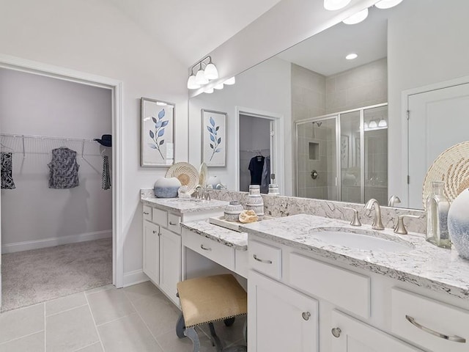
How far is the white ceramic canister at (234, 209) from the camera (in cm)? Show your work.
Opposite edges: (233, 200), (233, 221)
Real size: about 14.6 cm
Size in the image = 221 - 200 = 21 px
Focal length: about 250 px
Depth = focal length * real size / size in the image = 250 * 14.6 / 21 = 173.8 cm
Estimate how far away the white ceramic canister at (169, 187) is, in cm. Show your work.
Opposite edges: (153, 186), (181, 186)
Real size: about 29.2 cm
Size in the image = 181 - 153 = 28 px
Depth = focal length * real size / size in the image = 250 * 29.2 / 28 = 260.7 cm
